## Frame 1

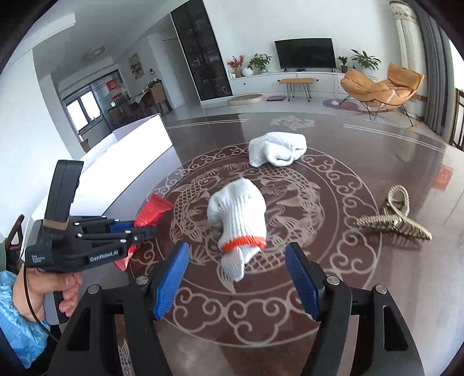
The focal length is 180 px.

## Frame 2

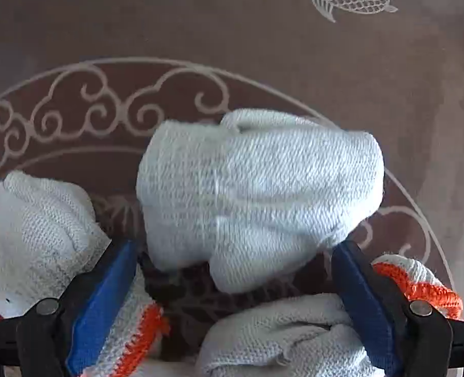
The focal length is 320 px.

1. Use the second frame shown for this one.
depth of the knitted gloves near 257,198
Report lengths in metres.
0.101
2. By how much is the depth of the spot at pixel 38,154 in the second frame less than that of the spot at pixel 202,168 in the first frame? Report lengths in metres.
0.177
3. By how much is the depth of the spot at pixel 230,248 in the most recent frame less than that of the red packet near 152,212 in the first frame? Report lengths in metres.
0.113
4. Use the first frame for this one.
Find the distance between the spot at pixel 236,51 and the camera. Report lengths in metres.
2.231
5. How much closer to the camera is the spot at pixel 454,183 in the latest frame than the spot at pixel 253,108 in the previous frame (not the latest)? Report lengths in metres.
2.070
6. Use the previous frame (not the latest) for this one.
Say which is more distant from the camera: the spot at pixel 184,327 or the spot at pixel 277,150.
spot at pixel 277,150
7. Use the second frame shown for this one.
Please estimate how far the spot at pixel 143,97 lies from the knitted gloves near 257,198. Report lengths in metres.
0.085
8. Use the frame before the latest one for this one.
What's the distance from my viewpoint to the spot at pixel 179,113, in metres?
3.294
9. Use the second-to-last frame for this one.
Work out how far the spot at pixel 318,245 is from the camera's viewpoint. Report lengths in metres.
0.160
